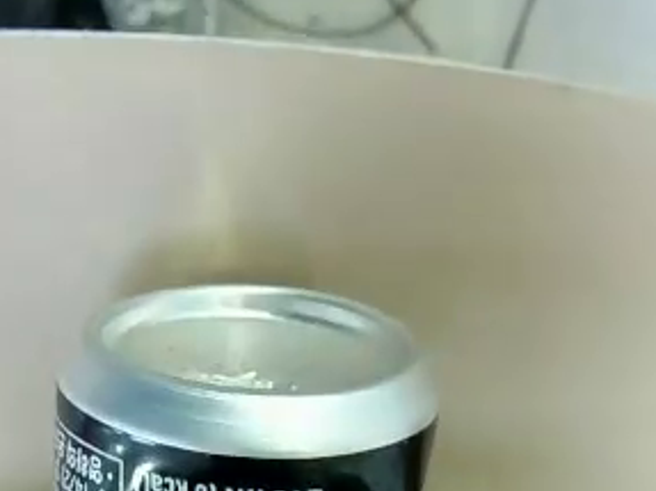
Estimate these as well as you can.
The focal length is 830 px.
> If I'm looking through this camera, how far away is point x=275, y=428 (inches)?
3.8 inches
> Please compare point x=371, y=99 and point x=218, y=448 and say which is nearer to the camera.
point x=218, y=448
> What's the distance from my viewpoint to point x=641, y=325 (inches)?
5.6 inches
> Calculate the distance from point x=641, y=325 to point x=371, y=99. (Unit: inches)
2.5 inches
